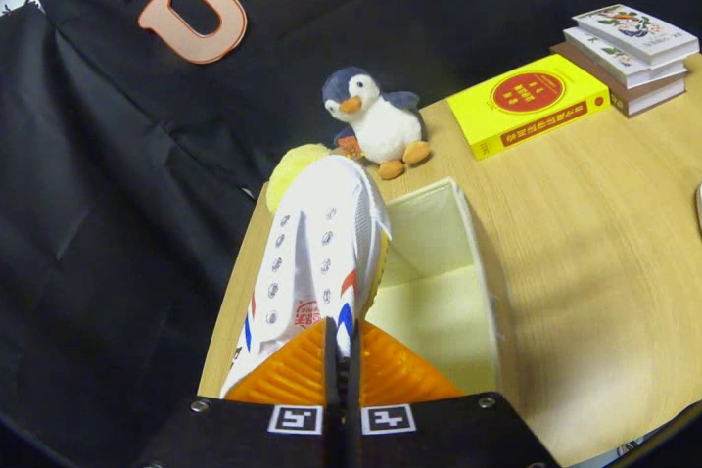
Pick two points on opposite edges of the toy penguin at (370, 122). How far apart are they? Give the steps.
Actual size ≈ 15.2 cm
Endpoints: (340, 132), (417, 107)
Apparent size = sqrt((417 - 340)^2 + (132 - 107)^2) = 81 px
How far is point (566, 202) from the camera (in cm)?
33.9
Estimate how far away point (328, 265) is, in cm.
15.8
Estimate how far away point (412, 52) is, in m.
0.674
